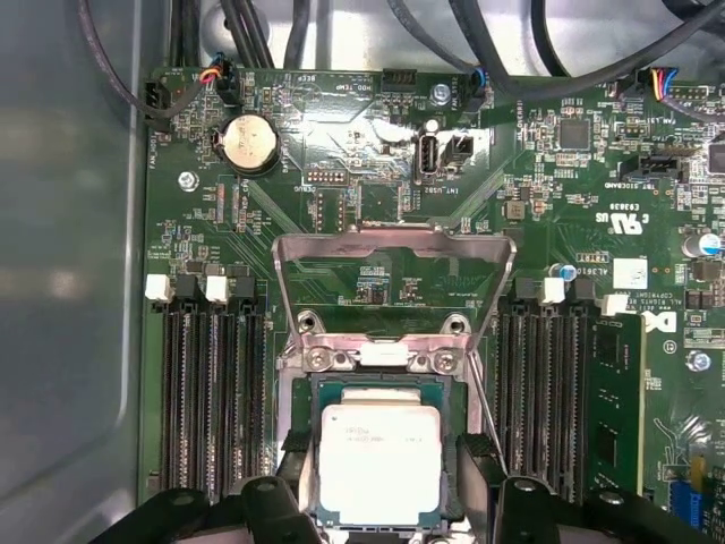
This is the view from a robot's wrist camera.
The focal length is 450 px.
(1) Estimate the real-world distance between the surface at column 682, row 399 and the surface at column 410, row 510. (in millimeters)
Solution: 112 mm
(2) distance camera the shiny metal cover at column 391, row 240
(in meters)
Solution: 0.172 m
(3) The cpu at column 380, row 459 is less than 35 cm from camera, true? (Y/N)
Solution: Y
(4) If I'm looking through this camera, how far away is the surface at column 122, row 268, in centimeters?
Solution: 16.0 cm
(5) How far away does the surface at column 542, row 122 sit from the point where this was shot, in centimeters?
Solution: 17.2 cm
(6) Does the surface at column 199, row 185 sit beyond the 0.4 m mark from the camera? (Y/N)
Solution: N
